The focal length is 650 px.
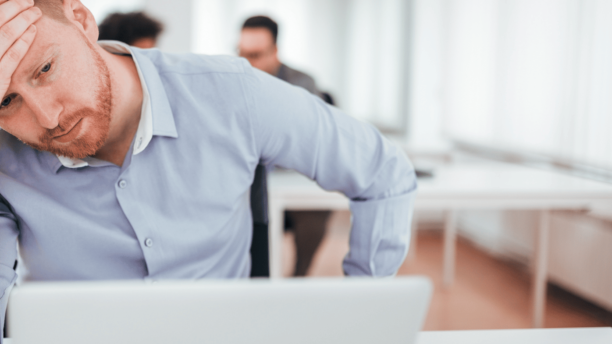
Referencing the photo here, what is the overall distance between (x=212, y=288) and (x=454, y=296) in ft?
10.1

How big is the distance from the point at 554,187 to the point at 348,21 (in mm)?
2666

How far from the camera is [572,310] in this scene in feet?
10.8

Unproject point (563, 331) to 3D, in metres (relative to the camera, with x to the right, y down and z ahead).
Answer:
(0.37, 0.23, 0.98)

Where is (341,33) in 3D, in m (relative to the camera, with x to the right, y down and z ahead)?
(0.26, -1.03, 4.88)

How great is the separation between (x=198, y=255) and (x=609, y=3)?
2818mm

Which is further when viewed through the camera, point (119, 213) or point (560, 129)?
point (560, 129)

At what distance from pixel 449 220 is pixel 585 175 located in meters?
0.69

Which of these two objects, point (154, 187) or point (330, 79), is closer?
point (154, 187)

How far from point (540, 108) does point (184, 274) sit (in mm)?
3175

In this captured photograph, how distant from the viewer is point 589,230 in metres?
3.23

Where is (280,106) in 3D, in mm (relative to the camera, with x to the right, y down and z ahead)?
(-45, -115, 1139)

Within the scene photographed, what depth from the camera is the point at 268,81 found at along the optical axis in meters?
1.15

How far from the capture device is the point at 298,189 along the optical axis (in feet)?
7.74

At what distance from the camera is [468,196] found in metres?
2.47

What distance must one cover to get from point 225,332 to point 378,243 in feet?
2.41

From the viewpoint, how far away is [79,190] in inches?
40.5

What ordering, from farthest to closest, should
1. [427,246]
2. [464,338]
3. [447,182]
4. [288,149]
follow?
[427,246]
[447,182]
[288,149]
[464,338]

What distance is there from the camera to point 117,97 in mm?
1059

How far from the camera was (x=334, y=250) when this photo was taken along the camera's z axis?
4.34m

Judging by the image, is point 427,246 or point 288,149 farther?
point 427,246

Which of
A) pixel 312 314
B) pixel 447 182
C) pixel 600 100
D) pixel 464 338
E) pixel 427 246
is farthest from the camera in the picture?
pixel 427 246

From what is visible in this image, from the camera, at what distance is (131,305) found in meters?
0.48
